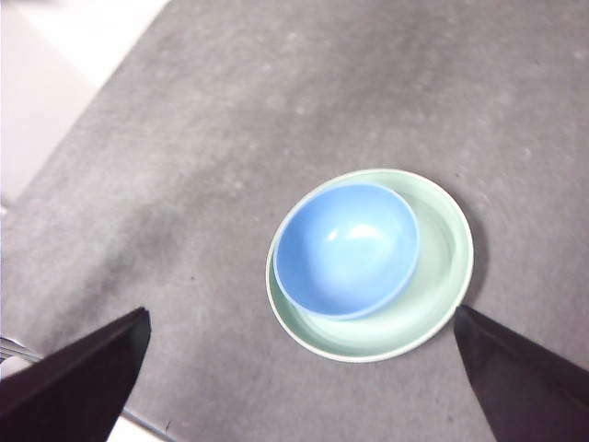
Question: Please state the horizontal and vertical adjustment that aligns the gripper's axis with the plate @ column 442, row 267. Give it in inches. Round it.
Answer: right by 5 inches, then down by 4 inches

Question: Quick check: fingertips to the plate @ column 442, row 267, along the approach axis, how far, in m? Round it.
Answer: 0.24 meters

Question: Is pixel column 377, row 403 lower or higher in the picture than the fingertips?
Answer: lower

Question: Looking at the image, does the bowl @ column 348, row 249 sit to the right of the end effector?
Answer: yes

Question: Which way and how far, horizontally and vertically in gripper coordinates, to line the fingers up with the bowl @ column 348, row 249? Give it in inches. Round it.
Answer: right by 2 inches, then down by 4 inches

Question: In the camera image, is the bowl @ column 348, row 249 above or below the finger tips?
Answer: above

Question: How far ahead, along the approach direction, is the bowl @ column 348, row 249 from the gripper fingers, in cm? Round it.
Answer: 29 centimeters

